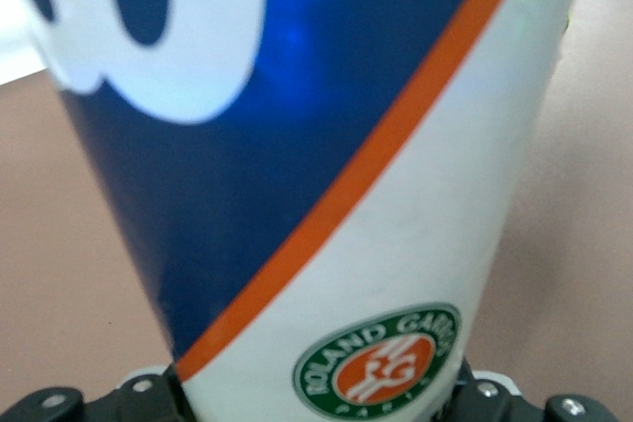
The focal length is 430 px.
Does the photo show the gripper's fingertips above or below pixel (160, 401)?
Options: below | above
above
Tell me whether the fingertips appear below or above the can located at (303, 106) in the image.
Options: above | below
below
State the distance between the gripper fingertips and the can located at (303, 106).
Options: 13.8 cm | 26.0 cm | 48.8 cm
13.8 cm
